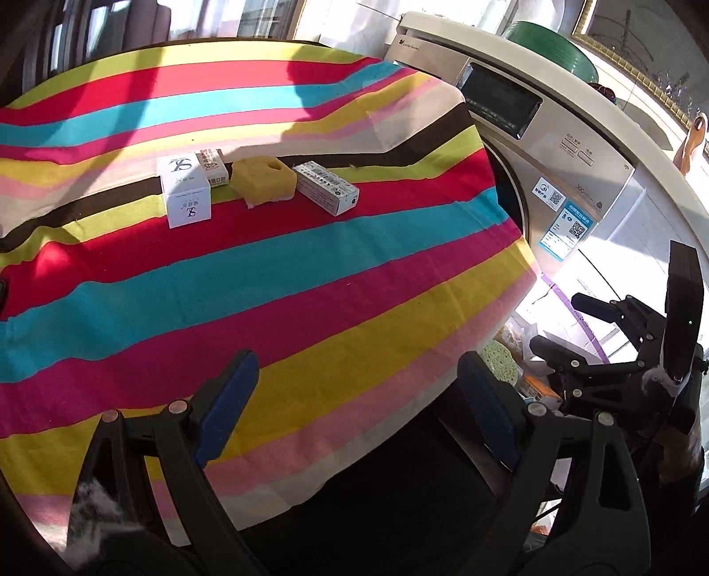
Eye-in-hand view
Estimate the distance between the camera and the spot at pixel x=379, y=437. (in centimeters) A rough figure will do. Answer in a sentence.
The depth is 15 cm.

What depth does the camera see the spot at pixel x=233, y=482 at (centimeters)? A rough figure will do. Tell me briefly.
10 cm, roughly.

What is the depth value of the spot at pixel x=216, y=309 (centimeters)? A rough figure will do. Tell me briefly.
Maybe 17 cm.

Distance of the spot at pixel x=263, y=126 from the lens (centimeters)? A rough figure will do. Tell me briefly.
Estimated at 38 cm.

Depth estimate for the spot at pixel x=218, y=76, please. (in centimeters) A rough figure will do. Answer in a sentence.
The camera is 34 cm from the spot at pixel x=218, y=76.

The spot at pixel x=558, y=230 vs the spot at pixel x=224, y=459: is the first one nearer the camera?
no

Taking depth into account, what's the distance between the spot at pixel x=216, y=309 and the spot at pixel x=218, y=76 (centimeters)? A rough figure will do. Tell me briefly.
approx 45 cm

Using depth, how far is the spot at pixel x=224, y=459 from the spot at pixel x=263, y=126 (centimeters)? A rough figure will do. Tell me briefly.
45 cm or so.

